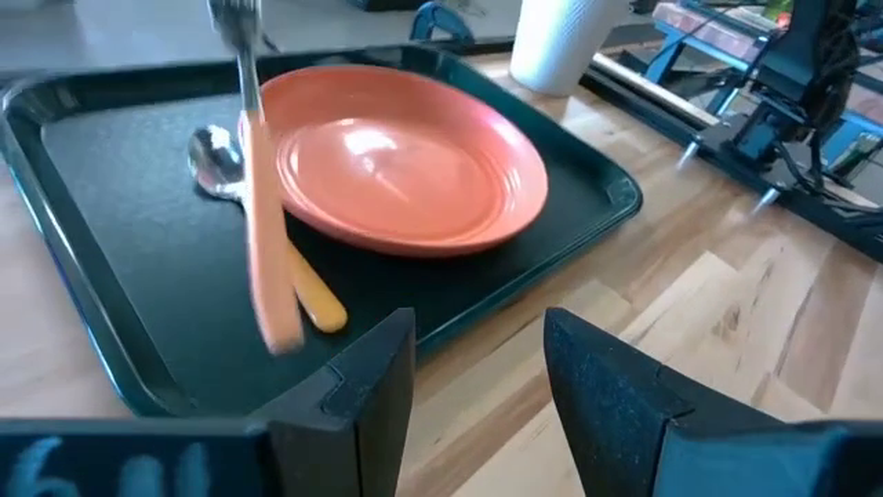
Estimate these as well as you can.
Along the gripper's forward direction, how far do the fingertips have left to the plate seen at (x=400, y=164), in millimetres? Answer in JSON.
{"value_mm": 301}
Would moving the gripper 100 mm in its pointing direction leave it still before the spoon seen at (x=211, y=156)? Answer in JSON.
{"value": true}
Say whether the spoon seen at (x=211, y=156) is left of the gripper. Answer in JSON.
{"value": true}
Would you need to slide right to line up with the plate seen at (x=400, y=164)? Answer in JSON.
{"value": false}
